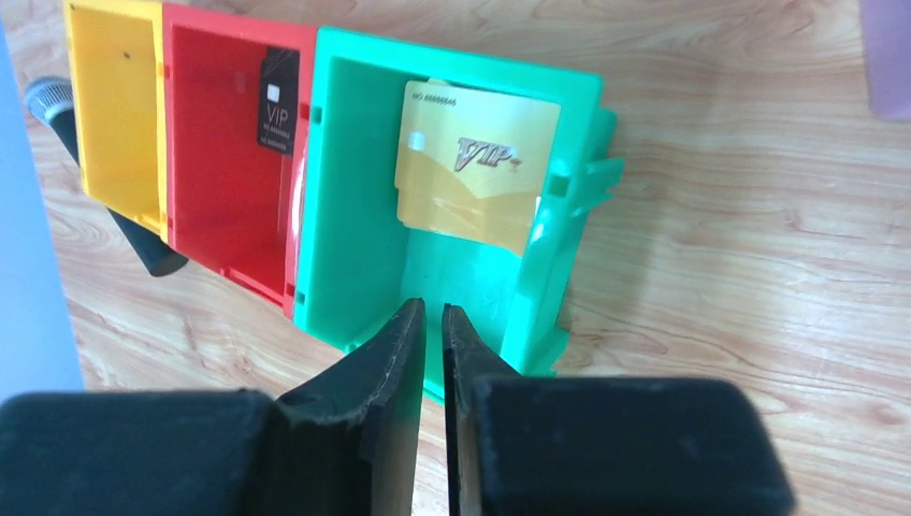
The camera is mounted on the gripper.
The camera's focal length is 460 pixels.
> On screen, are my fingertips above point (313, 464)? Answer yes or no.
Yes.
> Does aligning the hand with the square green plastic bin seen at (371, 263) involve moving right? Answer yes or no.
No.
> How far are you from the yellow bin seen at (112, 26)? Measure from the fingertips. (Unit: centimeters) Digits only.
33.3
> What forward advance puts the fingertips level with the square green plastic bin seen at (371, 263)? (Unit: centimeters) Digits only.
7.9
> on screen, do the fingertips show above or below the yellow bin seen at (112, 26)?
Below.
